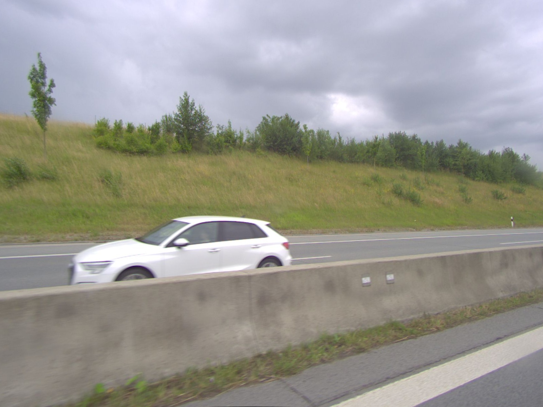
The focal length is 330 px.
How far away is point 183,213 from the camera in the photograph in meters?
19.8

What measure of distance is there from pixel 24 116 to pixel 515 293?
34.7 m

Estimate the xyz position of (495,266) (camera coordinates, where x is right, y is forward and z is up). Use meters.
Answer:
(4.01, 6.24, -1.09)

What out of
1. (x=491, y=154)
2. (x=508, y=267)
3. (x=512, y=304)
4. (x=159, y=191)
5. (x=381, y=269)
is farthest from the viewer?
(x=491, y=154)

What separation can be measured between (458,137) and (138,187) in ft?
192

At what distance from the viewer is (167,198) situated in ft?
68.1

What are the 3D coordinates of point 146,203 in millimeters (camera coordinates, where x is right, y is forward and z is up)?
(-7482, 19596, -11)

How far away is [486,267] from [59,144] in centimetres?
2773

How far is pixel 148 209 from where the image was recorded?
62.3 feet

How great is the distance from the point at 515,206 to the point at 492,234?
1194 inches

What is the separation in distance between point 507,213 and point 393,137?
2018cm

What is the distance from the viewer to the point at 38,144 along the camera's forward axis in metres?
23.4

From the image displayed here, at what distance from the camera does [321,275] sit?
3944 mm

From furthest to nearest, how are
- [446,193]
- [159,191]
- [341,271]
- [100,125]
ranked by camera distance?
[446,193]
[100,125]
[159,191]
[341,271]

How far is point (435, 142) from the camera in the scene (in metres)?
60.5

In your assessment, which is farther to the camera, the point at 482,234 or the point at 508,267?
the point at 482,234

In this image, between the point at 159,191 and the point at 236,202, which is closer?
the point at 159,191

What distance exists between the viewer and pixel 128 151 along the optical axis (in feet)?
90.5

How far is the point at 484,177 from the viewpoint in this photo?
198ft

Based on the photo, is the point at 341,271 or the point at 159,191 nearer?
the point at 341,271

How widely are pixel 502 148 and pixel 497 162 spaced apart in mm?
12130

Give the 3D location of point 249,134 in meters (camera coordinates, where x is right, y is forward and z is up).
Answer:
(-2.54, 38.58, 7.66)

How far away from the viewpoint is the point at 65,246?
1176cm
